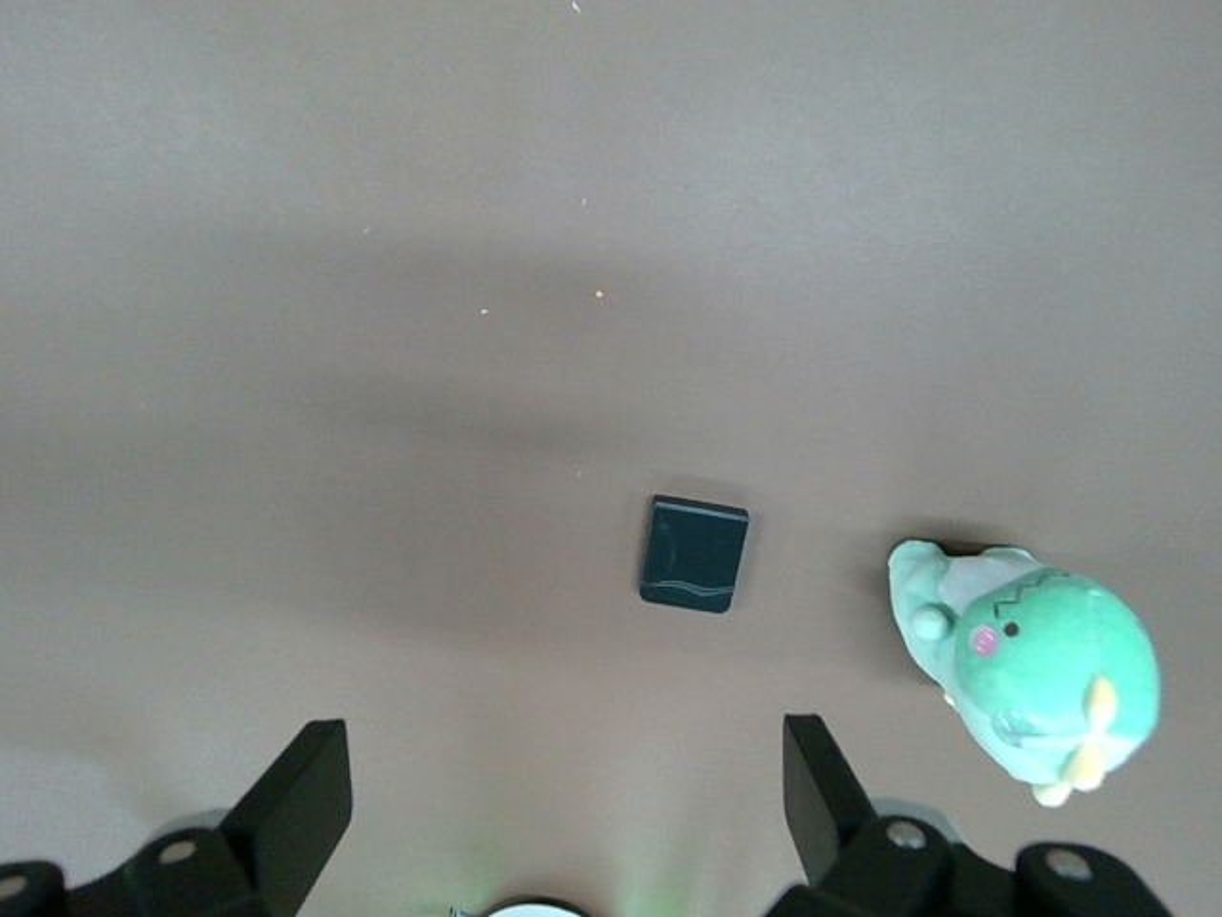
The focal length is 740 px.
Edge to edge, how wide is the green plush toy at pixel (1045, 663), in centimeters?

10.7 centimeters

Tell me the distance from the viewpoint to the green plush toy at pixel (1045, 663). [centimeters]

39.1 centimeters

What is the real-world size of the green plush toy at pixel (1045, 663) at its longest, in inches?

7.3 inches

